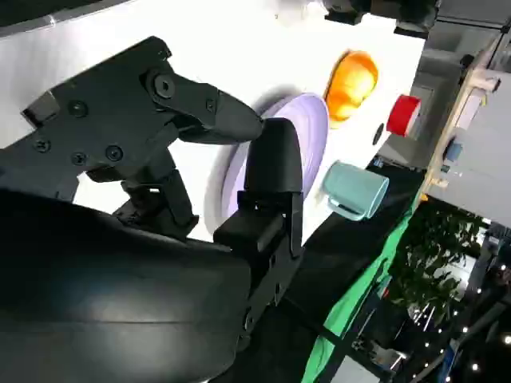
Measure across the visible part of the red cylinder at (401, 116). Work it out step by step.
Actual size ≈ 10.0 cm
Edges: (394, 134), (412, 95)
Apparent size = √((412 - 394)² + (134 - 95)²) = 43 px
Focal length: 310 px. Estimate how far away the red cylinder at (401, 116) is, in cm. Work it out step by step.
Depth = focal length · actual size / apparent size = 310 · 10.0 / 43 = 72.1 cm
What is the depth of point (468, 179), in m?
2.420
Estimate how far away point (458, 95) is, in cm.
185.1
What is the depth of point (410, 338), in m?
3.894
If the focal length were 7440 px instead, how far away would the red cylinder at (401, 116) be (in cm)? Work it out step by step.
Depth = focal length · actual size / apparent size = 7440 · 10.0 / 43 = 1730.2 cm
